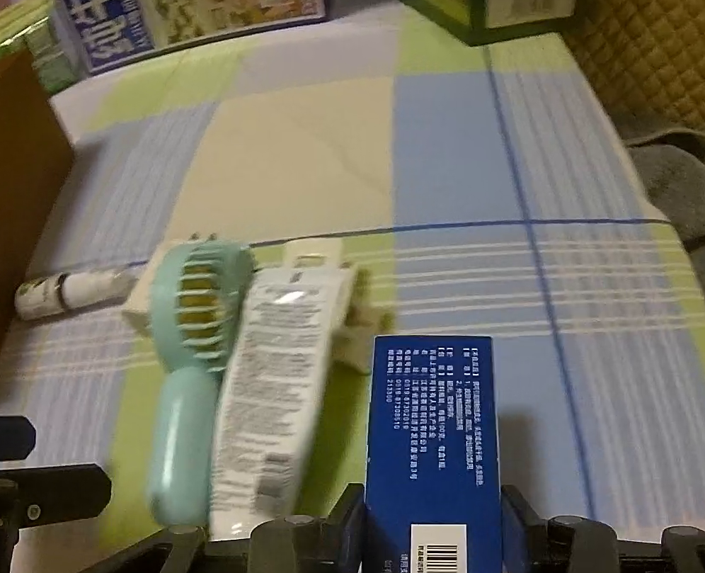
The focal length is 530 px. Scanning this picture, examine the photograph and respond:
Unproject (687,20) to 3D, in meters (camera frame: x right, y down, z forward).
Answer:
(0.404, -0.365, 0.520)

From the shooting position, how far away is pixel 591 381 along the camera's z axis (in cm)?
22.5

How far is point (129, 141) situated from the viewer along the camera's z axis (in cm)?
41.8

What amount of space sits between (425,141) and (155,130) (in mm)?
231

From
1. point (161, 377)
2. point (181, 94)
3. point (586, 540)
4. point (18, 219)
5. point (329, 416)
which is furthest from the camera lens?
point (181, 94)

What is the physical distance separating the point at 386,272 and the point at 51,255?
251 mm

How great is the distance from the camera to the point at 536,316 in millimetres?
253

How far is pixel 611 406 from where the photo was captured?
216 mm

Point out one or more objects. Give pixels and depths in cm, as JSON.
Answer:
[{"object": "blue carton", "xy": [430, 446], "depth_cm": 13.1}]

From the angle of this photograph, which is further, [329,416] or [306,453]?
[329,416]

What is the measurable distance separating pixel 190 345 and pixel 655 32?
2.146 ft

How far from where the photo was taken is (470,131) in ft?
1.156

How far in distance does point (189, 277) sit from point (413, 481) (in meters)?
0.137

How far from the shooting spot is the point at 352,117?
38.1 cm

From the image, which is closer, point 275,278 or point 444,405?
point 444,405

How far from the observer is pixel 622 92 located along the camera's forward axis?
1.999 ft

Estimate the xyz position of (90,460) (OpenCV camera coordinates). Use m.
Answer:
(-0.140, 0.083, 0.241)

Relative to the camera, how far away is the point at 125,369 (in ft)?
0.897
